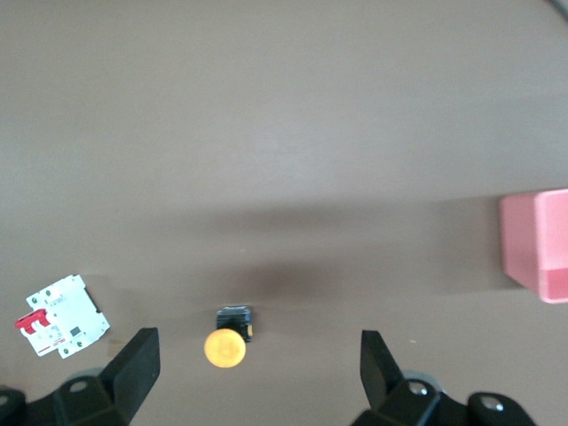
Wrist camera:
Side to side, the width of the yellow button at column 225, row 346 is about 4.0 cm.
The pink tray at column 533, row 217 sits 33.5 cm from the camera.
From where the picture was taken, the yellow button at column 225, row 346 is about 33.2 cm away.
